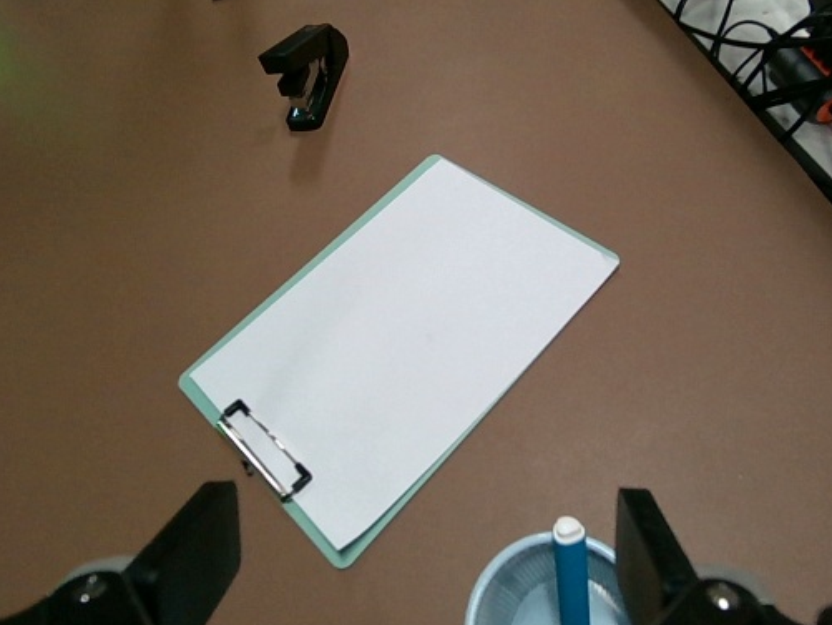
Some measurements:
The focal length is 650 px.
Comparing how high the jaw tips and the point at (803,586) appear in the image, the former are higher.
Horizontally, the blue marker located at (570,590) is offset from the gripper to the right.
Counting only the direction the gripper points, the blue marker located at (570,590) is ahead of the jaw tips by 13 centimeters.
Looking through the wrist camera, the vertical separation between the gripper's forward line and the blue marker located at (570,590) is 11 centimeters down.
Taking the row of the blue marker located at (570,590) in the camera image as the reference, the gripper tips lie above it.
